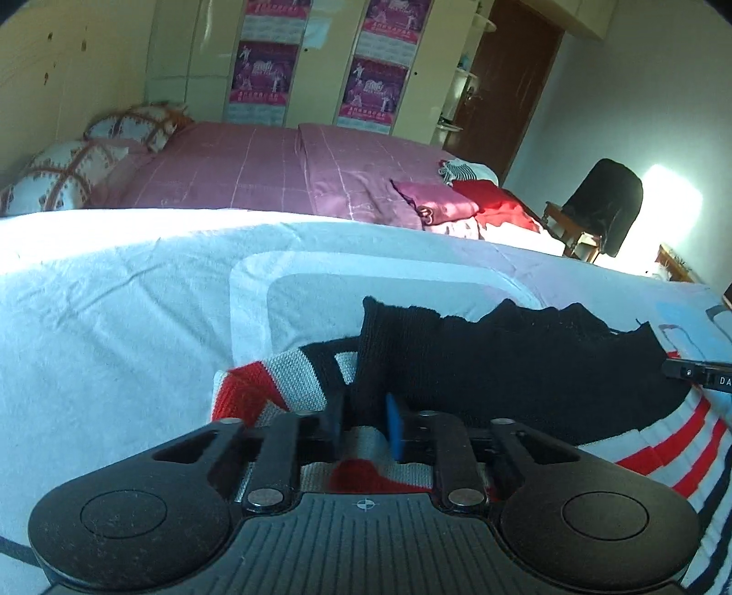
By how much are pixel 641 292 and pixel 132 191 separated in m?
1.263

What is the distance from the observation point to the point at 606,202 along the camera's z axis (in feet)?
6.764

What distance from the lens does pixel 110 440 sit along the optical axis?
0.117 meters

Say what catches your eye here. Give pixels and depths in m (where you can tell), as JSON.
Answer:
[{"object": "dark garment", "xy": [604, 206], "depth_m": 2.082}, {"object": "small knitted sweater", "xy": [526, 366]}, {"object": "pink cover", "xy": [256, 174], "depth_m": 1.060}, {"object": "pale bed sheet", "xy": [115, 298], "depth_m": 0.173}]

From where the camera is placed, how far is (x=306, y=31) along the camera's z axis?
1585 mm

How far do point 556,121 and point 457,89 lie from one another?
105.4 centimetres

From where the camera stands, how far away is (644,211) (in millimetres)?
1895

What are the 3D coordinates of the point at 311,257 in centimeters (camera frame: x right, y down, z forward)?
(-4.1, -4.5, 25.0)

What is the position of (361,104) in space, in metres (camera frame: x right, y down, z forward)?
(-0.043, -1.468, 2.046)

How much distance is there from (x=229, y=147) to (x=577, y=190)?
2.535 metres

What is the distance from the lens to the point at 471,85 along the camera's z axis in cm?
247.4

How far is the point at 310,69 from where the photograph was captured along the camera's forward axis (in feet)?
5.871

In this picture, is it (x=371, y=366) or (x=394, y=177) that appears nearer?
(x=371, y=366)

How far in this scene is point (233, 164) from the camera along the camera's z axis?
109.0cm

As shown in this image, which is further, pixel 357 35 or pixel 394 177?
pixel 357 35

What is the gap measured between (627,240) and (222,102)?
310.4cm

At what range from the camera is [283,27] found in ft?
5.013

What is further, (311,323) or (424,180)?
(424,180)
